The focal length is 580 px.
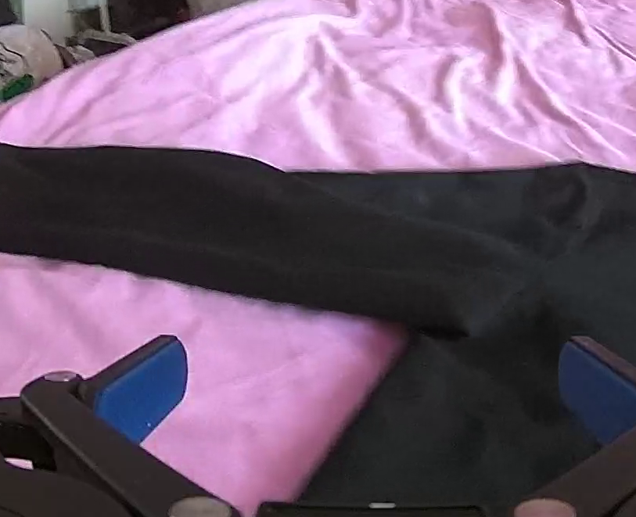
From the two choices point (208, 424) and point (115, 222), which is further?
point (115, 222)

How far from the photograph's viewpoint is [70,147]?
1.637 feet

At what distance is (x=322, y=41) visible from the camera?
28.49 inches

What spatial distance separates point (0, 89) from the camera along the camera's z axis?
1334 mm

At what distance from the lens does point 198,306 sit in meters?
0.380

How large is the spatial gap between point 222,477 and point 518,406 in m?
0.163

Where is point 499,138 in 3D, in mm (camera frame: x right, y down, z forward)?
(180, -118, 554)

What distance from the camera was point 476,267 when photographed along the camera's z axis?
38.7cm

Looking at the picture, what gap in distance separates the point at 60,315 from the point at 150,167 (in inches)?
6.53

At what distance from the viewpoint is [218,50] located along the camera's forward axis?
2.094 feet

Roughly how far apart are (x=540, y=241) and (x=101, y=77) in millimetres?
457

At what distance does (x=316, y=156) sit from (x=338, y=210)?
0.099 metres

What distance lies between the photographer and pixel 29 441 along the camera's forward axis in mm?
85

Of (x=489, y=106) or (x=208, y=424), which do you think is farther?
(x=489, y=106)

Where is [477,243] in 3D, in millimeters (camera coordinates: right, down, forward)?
(112, -10, 403)

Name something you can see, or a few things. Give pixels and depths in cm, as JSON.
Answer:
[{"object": "pink bedsheet", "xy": [526, 56], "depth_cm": 71.0}]

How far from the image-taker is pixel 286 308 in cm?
38.5

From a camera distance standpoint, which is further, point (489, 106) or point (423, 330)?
point (489, 106)
